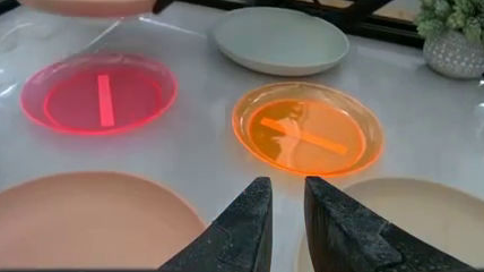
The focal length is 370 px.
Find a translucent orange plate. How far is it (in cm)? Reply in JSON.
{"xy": [303, 126], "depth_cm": 39.6}
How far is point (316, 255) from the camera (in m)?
0.092
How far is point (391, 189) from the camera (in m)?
0.304
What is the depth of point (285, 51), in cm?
53.6
